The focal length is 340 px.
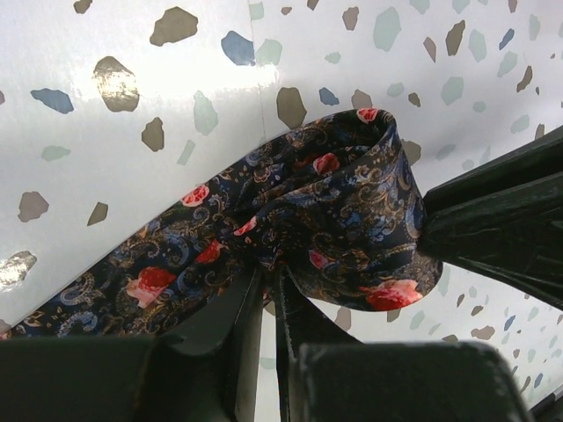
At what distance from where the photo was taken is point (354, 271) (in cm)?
11.8

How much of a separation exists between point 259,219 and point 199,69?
0.064m

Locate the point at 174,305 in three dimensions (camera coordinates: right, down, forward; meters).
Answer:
(-0.047, 0.039, 0.144)

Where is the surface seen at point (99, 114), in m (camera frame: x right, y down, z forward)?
(-0.067, -0.036, 0.122)

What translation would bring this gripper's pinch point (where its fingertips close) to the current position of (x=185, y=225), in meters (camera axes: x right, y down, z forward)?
(-0.034, -0.020, -0.008)

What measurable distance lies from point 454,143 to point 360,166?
0.136 metres

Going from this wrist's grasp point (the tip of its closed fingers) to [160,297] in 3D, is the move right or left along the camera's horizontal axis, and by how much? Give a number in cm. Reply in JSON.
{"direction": "left", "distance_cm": 4.4}

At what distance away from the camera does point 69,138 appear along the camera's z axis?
0.120 meters

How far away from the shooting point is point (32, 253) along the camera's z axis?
0.122 m

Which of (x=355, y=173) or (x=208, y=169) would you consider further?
(x=208, y=169)

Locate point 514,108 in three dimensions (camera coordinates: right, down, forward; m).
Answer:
(0.152, -0.070, 0.226)

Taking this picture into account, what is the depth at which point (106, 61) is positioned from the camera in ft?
0.392

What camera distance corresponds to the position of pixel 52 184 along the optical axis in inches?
4.73

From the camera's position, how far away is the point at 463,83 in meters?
0.200

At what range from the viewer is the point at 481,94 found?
0.209 metres

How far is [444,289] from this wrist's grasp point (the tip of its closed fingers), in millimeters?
147

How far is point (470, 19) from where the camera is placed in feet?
0.630

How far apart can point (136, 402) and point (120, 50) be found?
11.9 centimetres

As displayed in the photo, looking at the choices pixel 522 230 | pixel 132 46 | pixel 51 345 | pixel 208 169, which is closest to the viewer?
pixel 51 345

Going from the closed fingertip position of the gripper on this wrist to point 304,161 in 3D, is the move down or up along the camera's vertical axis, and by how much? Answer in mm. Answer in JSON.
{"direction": "up", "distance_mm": 47}

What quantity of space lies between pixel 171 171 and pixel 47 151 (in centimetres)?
4.2

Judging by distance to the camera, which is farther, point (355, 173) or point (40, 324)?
point (40, 324)

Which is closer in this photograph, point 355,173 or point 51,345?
point 51,345

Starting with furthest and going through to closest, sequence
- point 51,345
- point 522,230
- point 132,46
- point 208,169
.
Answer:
point 208,169, point 132,46, point 522,230, point 51,345

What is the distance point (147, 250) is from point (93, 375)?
0.344ft

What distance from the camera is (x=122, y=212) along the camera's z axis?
5.21 inches

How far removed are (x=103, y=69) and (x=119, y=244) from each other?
64 mm
